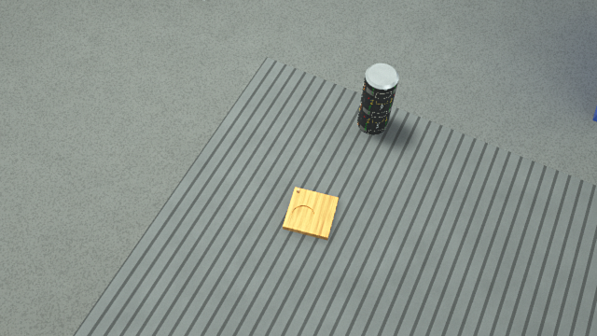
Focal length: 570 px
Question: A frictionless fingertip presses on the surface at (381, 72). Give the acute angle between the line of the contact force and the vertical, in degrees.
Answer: 0

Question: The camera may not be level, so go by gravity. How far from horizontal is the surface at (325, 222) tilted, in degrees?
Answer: 1

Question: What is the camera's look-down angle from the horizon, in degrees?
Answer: 59

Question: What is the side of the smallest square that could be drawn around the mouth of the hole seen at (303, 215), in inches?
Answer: 1.4

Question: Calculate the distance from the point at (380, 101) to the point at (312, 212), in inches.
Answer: 8.2

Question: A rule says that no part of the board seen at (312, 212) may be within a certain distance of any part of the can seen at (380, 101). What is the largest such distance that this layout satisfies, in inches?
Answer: 5.5

